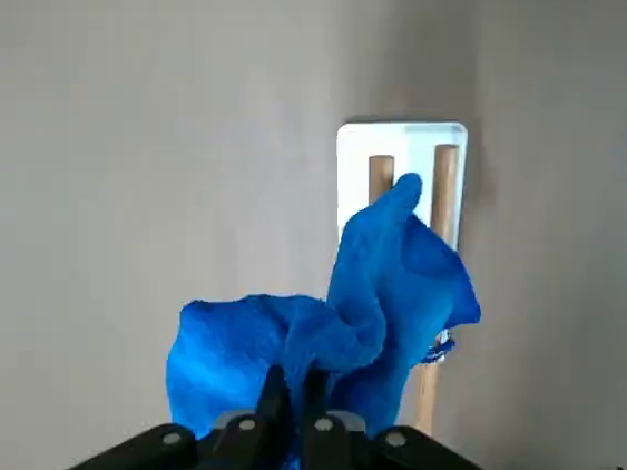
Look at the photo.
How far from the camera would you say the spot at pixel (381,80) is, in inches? About 13.6in.
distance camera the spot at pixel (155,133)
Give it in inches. 15.4in.
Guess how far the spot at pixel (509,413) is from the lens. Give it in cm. The spot at pixel (509,413) sits about 44.9cm away.
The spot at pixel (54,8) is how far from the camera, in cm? Approximately 36.5cm.
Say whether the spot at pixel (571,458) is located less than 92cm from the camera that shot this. yes
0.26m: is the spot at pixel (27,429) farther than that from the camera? yes
